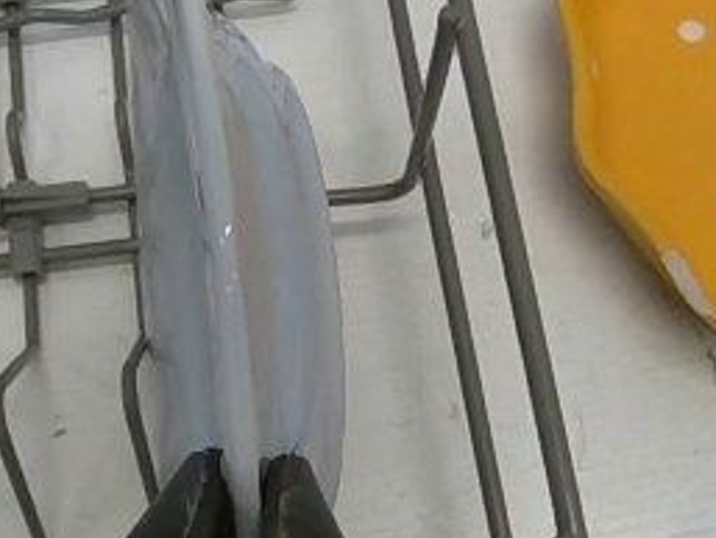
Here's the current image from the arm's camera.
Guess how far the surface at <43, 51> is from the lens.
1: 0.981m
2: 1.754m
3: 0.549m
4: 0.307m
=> 4: 0.307m
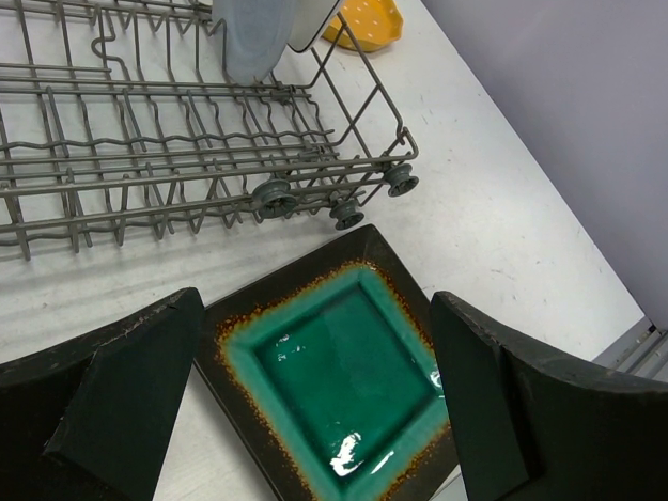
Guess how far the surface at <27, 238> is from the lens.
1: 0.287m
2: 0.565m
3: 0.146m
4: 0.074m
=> 1: 0.287m
